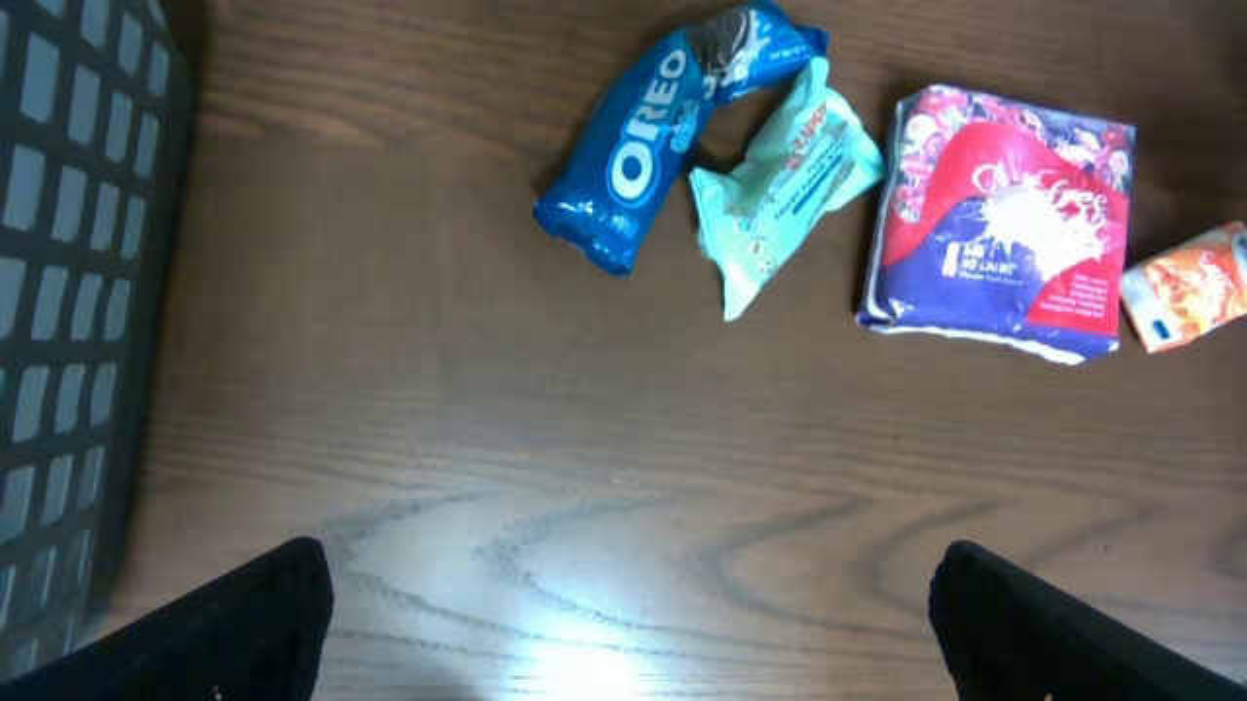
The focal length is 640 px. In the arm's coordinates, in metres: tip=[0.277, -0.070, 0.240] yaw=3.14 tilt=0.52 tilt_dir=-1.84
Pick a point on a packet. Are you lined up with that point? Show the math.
Packet: at (1183, 291)
Going straight down, the gripper lands at: (557, 432)
Gap right in the picture ~ 0.349 m
Gap up in the picture ~ 0.082 m
Picture right, in the arm's axes = (cos(yaw), sin(yaw)) = (cos(3.14), sin(3.14)) = (-1.000, 0.002)
Picture up, in the arm's axes = (-sin(yaw), cos(yaw)) = (-0.002, -1.000)
Move = gap right * picture right + gap up * picture up = 0.349 * (-1.000, 0.002) + 0.082 * (-0.002, -1.000) = (-0.349, -0.081) m
Goal = tip + move = (0.277, -0.070) + (-0.349, -0.081) = (-0.072, -0.151) m
Length of the move = sqrt((-0.349)**2 + (-0.081)**2) = 0.358 m
Lined up (within 0.02 m)? 0.358 >= 0.02, so no
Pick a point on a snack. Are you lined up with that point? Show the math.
Snack: at (811, 164)
Going straight down, the gripper lands at: (557, 432)
Gap right in the picture ~ 0.122 m
Gap up in the picture ~ 0.137 m
Picture right, in the arm's axes = (cos(yaw), sin(yaw)) = (cos(3.14), sin(3.14)) = (-1.000, 0.002)
Picture up, in the arm's axes = (-sin(yaw), cos(yaw)) = (-0.002, -1.000)
Move = gap right * picture right + gap up * picture up = 0.122 * (-1.000, 0.002) + 0.137 * (-0.002, -1.000) = (-0.122, -0.137) m
Goal = tip + move = (0.277, -0.070) + (-0.122, -0.137) = (0.155, -0.207) m
Length of the move = sqrt((-0.122)**2 + (-0.137)**2) = 0.183 m
Lined up (within 0.02 m)? 0.183 >= 0.02, so no
